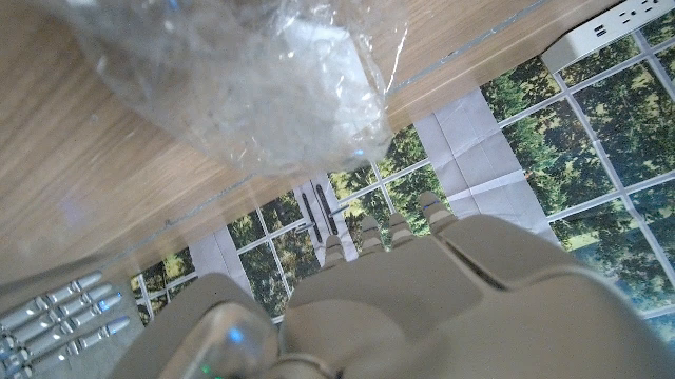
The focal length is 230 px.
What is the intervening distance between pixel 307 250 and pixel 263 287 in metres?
0.174

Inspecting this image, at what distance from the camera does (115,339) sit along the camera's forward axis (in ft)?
2.430

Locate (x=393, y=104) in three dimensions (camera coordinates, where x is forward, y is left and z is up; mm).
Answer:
(343, -90, 122)

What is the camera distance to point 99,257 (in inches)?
15.34

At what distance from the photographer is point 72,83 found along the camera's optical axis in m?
0.104

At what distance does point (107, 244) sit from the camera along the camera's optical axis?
0.343 meters

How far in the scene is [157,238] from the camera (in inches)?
17.52

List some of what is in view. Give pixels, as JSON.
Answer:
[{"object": "plastic wrap", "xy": [248, 90]}, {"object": "white package", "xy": [316, 42]}]

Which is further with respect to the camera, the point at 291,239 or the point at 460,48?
the point at 291,239

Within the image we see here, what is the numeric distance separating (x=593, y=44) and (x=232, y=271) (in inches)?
35.32

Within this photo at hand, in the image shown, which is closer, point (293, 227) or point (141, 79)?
point (141, 79)

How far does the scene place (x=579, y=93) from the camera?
459 millimetres

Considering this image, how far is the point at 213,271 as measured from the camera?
2.316 ft

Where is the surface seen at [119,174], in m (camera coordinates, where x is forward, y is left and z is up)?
(0.188, 0.171, 0.016)

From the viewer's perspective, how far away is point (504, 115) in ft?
1.618

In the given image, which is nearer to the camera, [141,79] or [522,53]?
[141,79]

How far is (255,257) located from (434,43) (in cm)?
61.5

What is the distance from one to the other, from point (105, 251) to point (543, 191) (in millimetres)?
797
